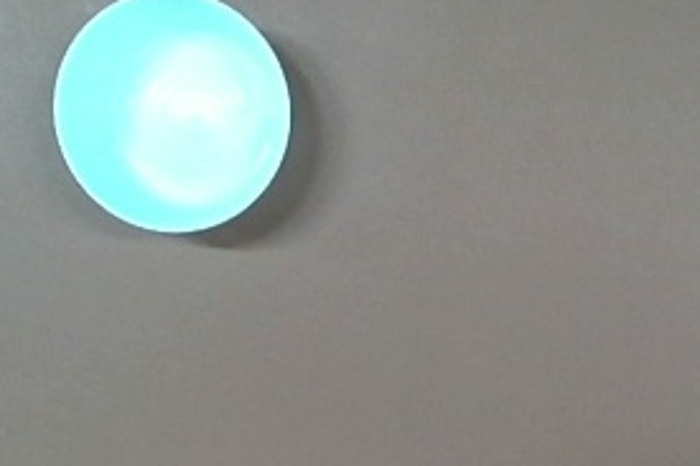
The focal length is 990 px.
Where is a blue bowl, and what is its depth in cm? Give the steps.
Pixel: (169, 92)
Endpoints: (54, 110), (288, 110)
Span in the image = 288 - 54 = 234 px
Real span ≈ 11.9 cm
Distance from the camera = focal length · real span / span in the image = 990 · 11.9 / 234 = 50.3 cm
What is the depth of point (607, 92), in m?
0.532
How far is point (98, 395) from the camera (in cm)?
56.1
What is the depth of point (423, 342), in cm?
55.3
